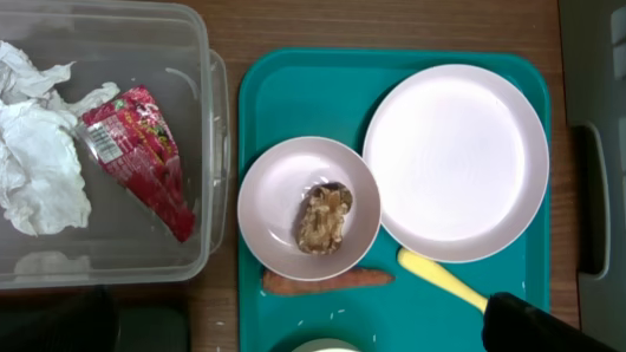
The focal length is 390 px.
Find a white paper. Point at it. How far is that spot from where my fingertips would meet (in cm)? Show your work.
Where the fingertips would meet: at (298, 306), depth ≈ 9.5 cm
White paper: at (26, 121), depth ≈ 30.1 cm
Forward = object depth - fingertip depth = 30.1 - 9.5 = 20.6 cm
Right of the fingertips ≈ -21.8 cm
Down from the fingertips ≈ -7.3 cm
Distance = √(forward² + right² + down²) = √(20.6² + (-21.8)² + (-7.3)²) = 30.9 cm
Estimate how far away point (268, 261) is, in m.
0.318
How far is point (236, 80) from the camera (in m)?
0.358
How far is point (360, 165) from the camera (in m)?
0.326
